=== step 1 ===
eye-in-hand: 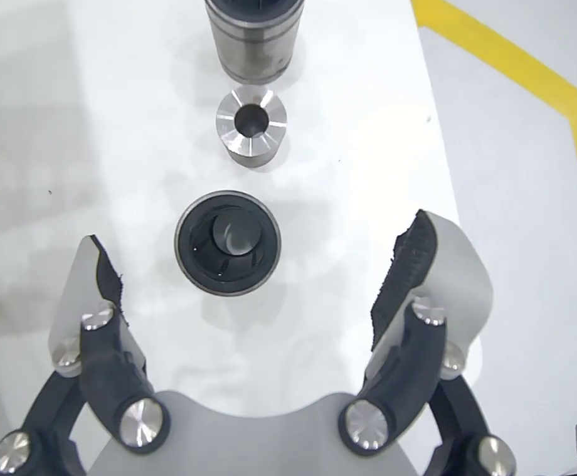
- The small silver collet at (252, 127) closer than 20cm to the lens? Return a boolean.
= true
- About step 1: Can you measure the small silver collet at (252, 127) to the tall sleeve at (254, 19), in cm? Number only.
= 4.9
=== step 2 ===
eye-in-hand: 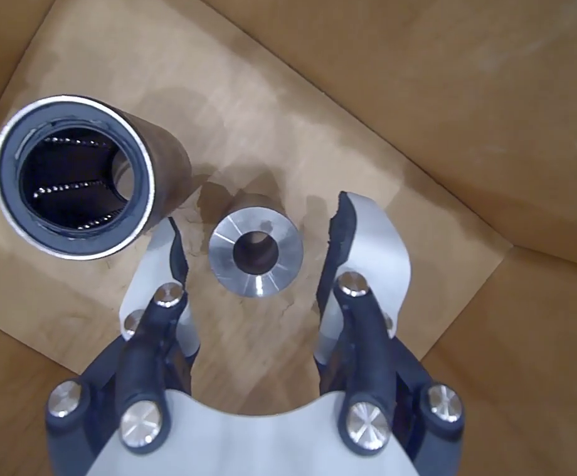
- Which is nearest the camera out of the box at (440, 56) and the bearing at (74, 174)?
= box
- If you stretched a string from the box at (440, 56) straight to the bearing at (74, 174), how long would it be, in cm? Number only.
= 12.8
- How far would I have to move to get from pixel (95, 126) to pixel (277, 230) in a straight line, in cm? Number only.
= 6.7
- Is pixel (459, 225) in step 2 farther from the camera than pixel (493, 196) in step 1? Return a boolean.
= false
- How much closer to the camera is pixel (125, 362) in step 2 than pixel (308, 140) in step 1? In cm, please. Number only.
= 13.4
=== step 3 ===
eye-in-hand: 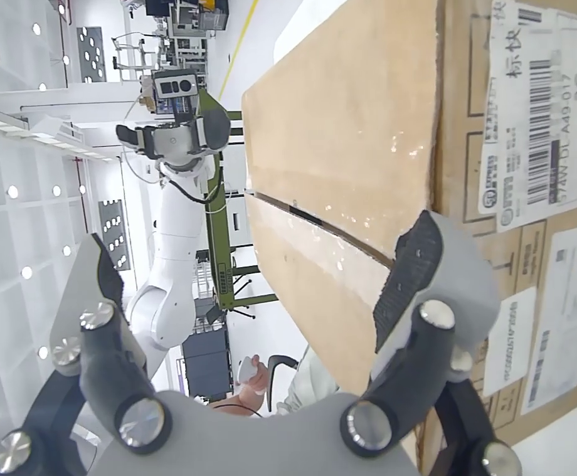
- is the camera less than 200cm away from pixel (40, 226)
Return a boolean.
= false
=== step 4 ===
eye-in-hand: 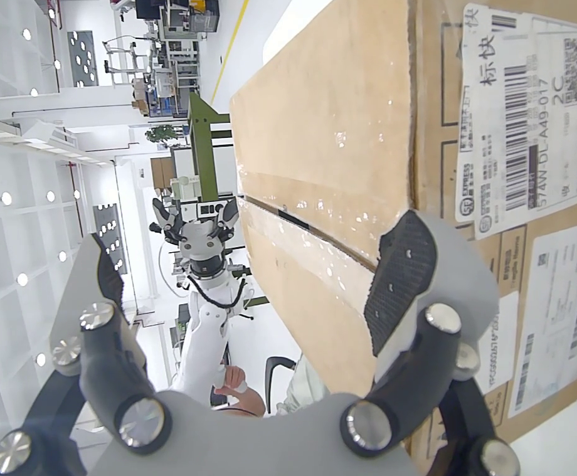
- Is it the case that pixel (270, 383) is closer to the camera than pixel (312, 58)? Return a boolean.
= false
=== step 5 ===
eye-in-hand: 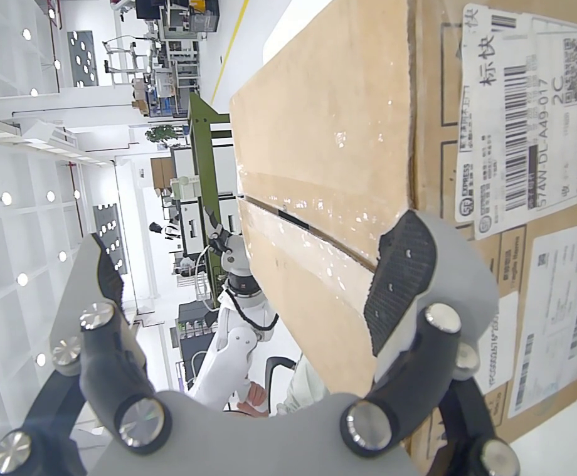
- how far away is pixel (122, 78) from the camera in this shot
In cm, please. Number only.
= 522.0
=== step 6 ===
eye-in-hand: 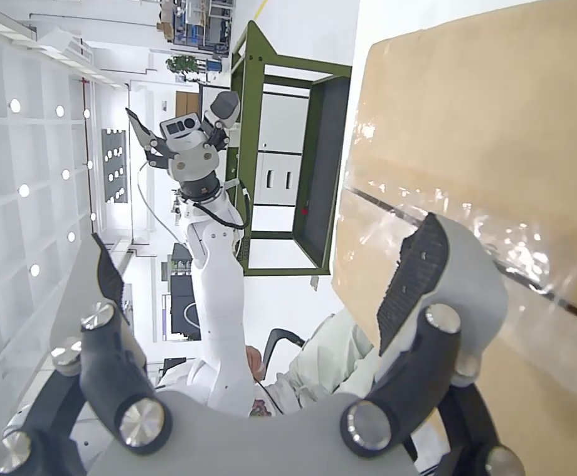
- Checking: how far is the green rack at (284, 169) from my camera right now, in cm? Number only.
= 190.0
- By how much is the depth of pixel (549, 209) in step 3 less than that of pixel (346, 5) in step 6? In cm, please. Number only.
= 149.1
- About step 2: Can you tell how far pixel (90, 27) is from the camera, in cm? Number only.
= 12.9
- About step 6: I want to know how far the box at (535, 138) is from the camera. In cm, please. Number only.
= 12.8
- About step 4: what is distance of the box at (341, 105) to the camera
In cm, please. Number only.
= 13.3
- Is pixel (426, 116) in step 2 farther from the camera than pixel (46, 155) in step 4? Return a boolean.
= false
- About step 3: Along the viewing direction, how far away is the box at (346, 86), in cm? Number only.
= 14.0
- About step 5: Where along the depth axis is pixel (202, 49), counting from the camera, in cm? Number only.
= 438.8
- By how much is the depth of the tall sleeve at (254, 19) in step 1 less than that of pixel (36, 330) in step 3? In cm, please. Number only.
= 473.6
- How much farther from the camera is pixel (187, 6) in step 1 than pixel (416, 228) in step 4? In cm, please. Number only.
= 9.0
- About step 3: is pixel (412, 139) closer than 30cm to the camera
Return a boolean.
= true
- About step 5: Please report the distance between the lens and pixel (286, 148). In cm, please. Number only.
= 20.4
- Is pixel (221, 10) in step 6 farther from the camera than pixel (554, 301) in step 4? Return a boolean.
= true
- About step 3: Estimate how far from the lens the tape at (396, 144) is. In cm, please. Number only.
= 11.8
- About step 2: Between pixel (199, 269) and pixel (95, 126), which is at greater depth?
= pixel (199, 269)
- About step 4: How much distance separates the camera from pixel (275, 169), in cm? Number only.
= 23.6
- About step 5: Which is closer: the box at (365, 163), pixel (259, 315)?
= box at (365, 163)
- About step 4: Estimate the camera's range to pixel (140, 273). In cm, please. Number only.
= 619.8
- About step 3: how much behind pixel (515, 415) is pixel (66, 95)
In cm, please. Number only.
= 458.0
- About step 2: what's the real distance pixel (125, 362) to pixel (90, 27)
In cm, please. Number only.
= 15.8
